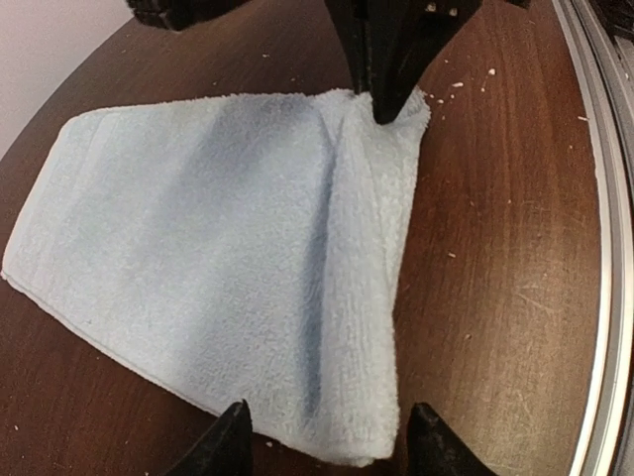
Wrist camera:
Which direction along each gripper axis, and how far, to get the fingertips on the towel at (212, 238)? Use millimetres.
57 left, 27 up, 80 forward

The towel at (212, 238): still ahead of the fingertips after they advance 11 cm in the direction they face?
nope

